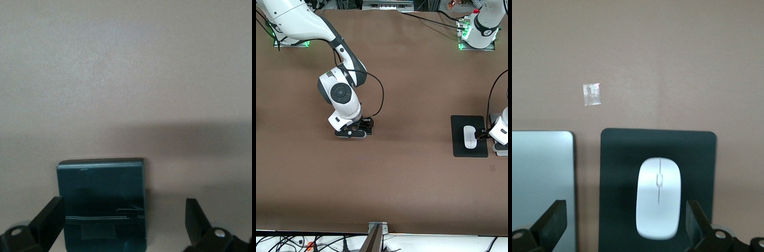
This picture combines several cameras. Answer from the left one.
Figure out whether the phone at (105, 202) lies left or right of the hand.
left
